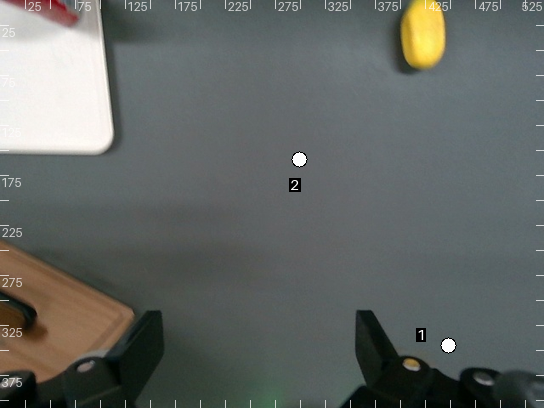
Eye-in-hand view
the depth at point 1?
58.1 cm.
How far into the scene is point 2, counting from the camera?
49.7 cm.
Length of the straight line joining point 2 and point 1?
42.9 cm.
